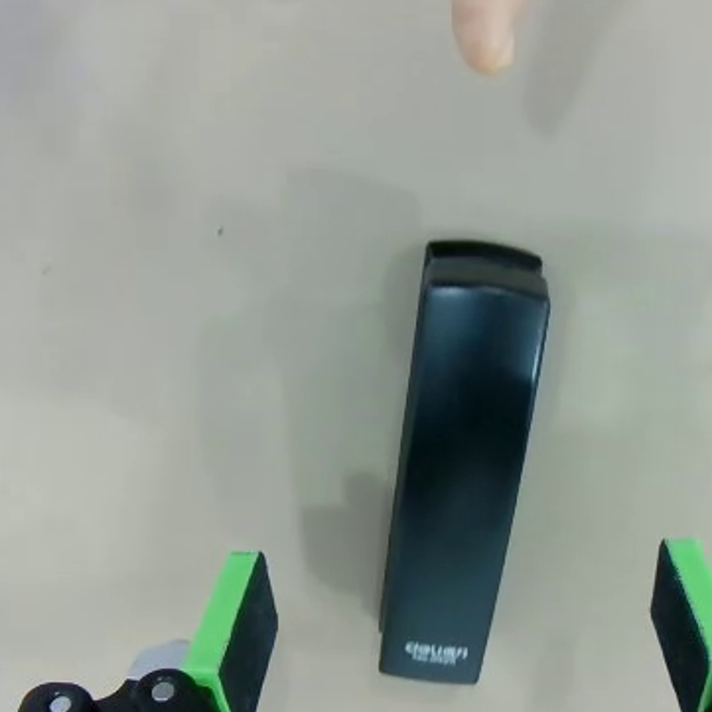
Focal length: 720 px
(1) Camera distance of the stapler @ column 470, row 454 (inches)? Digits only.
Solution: 6.3
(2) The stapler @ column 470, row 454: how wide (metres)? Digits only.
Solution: 0.028
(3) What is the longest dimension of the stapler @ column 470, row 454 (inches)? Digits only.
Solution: 4.8
